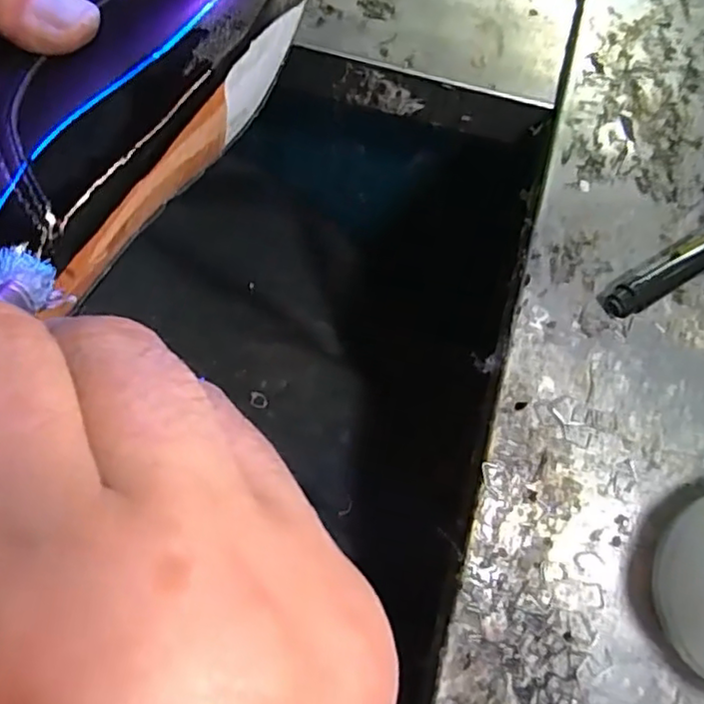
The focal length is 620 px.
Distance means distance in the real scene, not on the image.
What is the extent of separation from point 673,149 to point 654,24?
0.077 meters

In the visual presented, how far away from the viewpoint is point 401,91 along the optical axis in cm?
37.1

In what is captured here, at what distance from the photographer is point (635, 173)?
13.71 inches

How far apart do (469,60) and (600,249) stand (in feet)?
0.421

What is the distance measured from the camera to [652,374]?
1.066ft

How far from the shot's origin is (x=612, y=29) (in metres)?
0.365

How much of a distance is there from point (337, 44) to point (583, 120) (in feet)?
0.468

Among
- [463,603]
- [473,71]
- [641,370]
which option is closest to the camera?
[463,603]

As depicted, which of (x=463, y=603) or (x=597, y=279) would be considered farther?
(x=597, y=279)

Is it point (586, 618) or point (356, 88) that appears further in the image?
point (356, 88)

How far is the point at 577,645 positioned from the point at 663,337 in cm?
15.5

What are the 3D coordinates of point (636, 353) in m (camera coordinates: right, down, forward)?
(0.139, 0.001, 0.326)

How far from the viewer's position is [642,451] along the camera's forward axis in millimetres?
318

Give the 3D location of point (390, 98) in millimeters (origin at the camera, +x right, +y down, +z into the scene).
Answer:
(21, -152, 377)

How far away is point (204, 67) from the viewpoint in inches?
7.82

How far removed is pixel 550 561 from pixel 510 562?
0.019 m

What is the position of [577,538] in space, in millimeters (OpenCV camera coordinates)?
(104, 88, 306)

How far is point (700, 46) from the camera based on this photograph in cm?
36.9

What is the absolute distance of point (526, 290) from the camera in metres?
0.329

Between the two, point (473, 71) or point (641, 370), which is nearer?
point (641, 370)

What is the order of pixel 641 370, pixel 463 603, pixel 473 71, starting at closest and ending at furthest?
pixel 463 603
pixel 641 370
pixel 473 71

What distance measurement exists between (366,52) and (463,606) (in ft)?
0.976

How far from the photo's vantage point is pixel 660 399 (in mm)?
323
